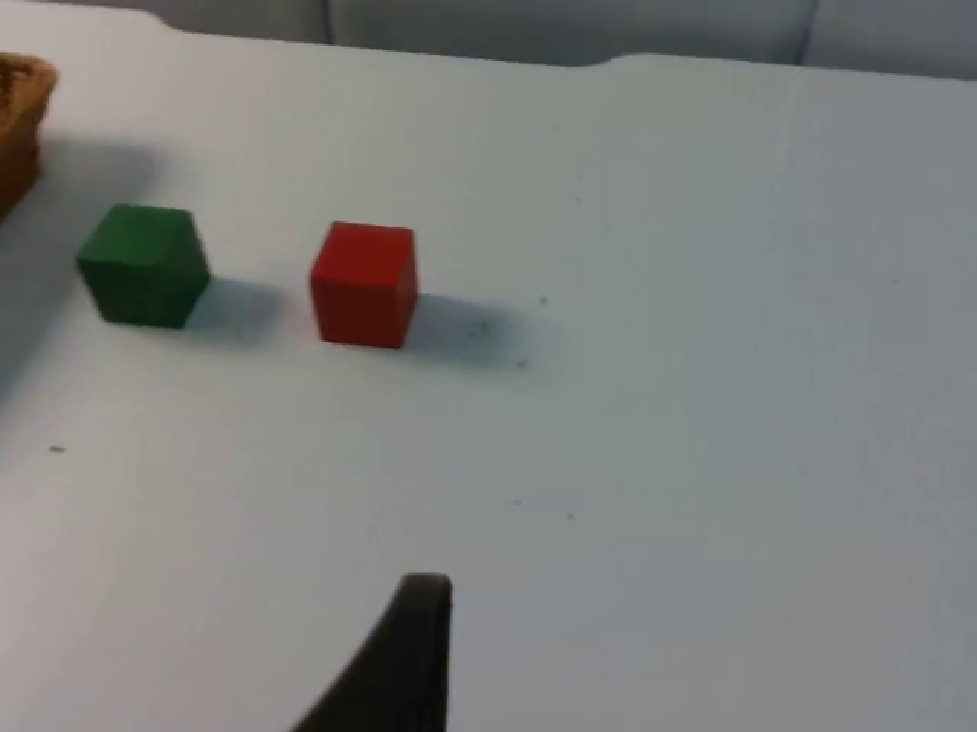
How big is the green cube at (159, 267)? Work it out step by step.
Physical size ≈ 7.8 cm
Edge pixels: (76, 259), (210, 272)
Size in the image = √((210 - 76)² + (272 - 259)²) = 135 px
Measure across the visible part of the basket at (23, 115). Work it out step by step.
Physical size ≈ 9.1 cm
Edge pixels: (29, 55), (29, 191)
Size in the image = 191 - 55 = 136 px
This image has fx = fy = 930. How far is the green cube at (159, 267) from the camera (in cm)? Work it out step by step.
Distance from the camera = focal length · physical size / size in the image = 930 · 7.8 / 135 = 53.7 cm
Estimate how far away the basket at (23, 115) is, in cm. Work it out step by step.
Distance from the camera = focal length · physical size / size in the image = 930 · 9.1 / 136 = 62.2 cm
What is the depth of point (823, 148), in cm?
66.7
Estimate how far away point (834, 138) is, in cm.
67.6
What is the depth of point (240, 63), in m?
0.758
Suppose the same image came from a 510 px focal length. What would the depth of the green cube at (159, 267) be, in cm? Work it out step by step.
Distance from the camera = focal length · physical size / size in the image = 510 · 7.8 / 135 = 29.5 cm
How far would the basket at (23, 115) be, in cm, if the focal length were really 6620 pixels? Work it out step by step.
Distance from the camera = focal length · physical size / size in the image = 6620 · 9.1 / 136 = 443.0 cm
